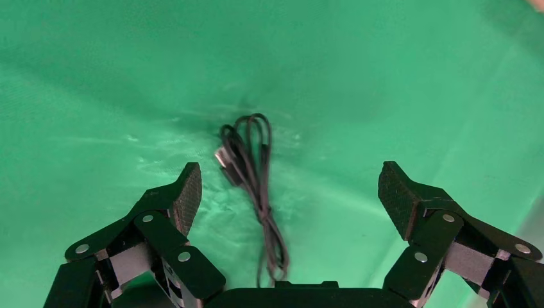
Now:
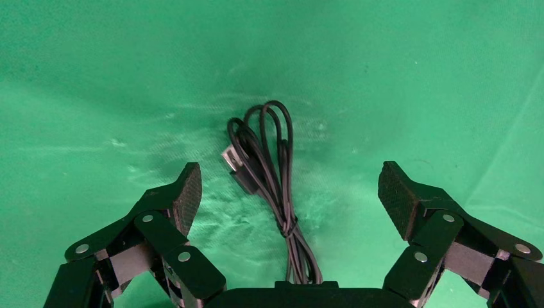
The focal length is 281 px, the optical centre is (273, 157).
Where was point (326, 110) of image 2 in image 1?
[302, 122]
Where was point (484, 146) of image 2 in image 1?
[432, 161]
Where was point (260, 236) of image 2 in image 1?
[240, 222]
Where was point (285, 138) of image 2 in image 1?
[266, 143]
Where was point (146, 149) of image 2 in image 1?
[153, 144]
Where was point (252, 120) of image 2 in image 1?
[240, 127]
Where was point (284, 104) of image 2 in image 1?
[267, 117]
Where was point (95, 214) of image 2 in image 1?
[107, 194]
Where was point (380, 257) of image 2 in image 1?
[341, 247]
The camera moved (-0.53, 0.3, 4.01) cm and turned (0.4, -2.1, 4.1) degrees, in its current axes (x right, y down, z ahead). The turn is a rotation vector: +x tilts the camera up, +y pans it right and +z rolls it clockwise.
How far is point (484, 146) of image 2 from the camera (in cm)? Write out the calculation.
In image 1: (432, 161)
Lens distortion: small
Without the rotation = (432, 161) rotated by (-0.4, 2.1, -4.1) degrees = (446, 151)
Shift in x = 446 - 484 = -38 px
Pixels from centre = 446 - 273 = 173 px
Depth = (focal length * move right - pixels from centre * move ahead) / shift = (281 * (-0.53) - 173 * 4.01) / (-38) = (-148.93 - 693.73) / (-38) = -842.66 / (-38) = 22.2 cm
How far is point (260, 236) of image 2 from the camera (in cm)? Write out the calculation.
In image 1: (240, 222)
Lens distortion: small
Without the rotation = (240, 222) rotated by (-0.4, 2.1, -4.1) degrees = (255, 226)
Shift in y = 226 - 236 = -10 px
Pixels from centre = 226 - 157 = 69 px
Depth = (focal length * move down - pixels from centre * move ahead) / shift = (281 * 0.3 - 69 * 4.01) / (-10) = (84.3 - 276.69) / (-10) = -192.39 / (-10) = 19.2 cm
